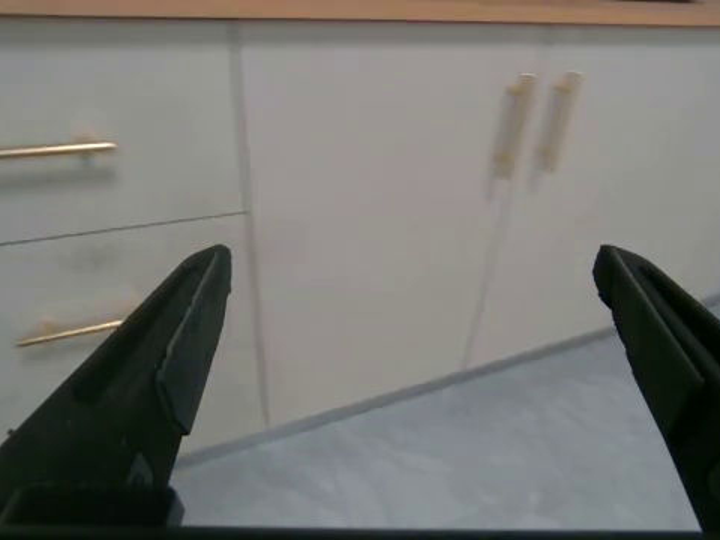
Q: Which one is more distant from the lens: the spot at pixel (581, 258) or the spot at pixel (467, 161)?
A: The spot at pixel (581, 258)
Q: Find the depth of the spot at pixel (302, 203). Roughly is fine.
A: Approx. 65cm
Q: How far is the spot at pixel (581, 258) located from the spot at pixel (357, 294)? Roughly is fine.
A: Approx. 50cm
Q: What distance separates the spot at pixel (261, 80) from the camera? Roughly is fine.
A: Approx. 53cm
